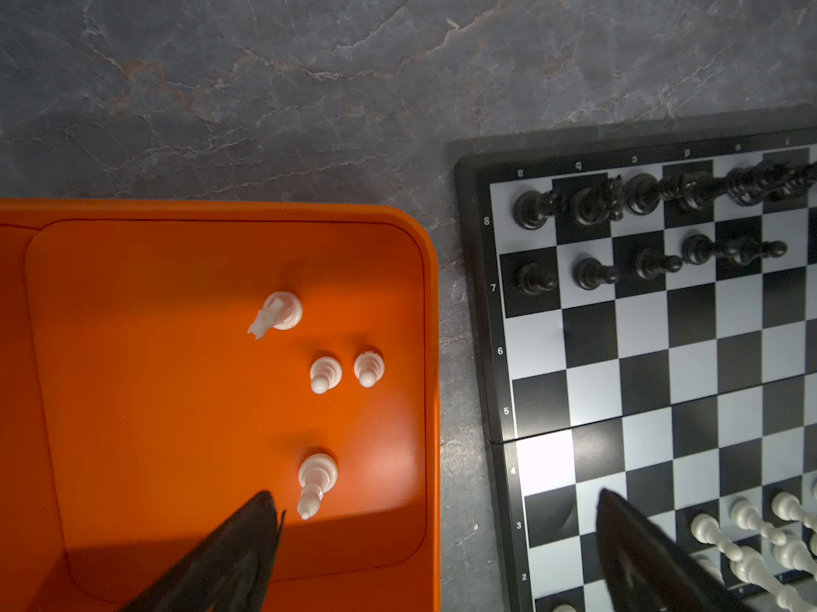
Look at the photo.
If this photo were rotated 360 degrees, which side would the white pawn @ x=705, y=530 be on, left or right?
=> Right
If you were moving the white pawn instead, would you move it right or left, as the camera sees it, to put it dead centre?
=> Left
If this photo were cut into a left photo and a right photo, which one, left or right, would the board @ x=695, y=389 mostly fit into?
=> Right
